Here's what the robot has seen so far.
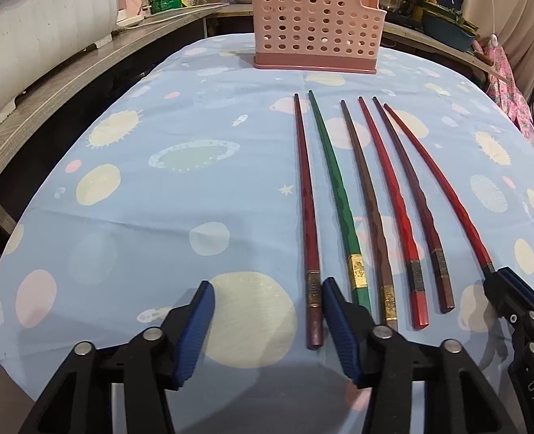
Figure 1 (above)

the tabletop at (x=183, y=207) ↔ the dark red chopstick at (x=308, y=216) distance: 3.2in
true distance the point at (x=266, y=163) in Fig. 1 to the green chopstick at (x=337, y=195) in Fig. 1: 2.3in
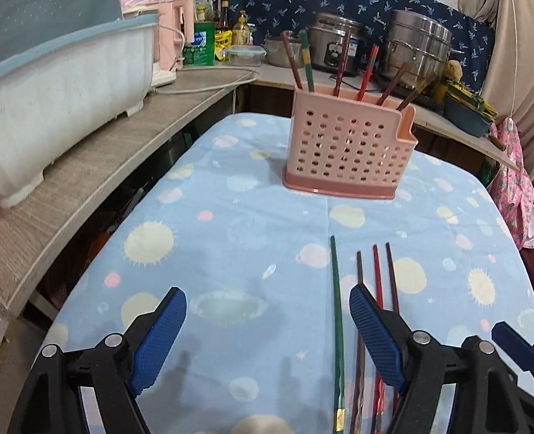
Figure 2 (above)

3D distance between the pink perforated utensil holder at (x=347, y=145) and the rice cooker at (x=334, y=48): 30.3in
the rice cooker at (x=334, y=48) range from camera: 31.5in
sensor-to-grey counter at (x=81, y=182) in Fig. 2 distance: 9.6in
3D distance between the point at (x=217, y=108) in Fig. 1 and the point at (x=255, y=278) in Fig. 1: 7.2in
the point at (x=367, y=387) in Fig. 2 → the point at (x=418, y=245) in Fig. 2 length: 8.1in
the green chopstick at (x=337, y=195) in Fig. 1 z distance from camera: 6.3in
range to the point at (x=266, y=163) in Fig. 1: 7.2in
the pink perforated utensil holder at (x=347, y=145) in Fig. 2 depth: 12.1in
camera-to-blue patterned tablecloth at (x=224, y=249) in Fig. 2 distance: 10.9in
